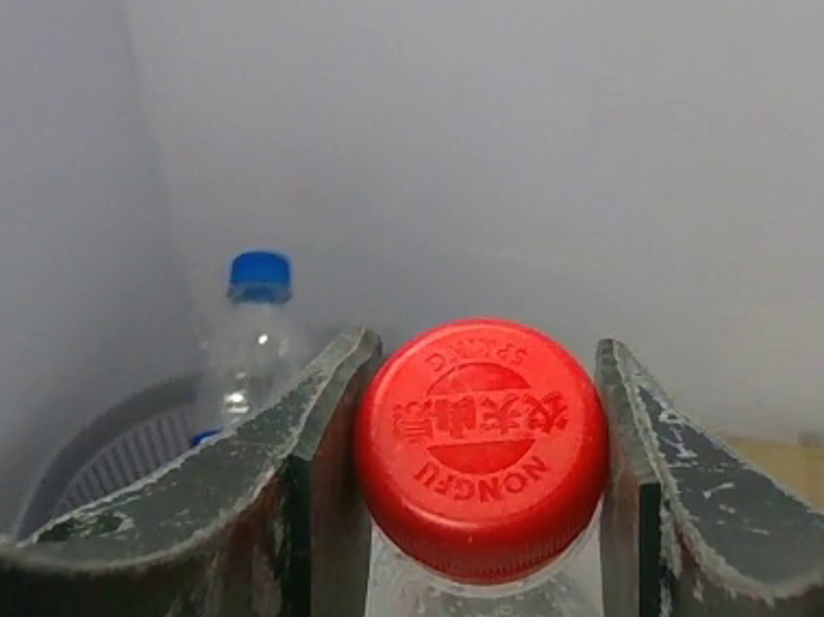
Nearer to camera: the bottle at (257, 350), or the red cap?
The red cap
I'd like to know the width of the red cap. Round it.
0.03 metres
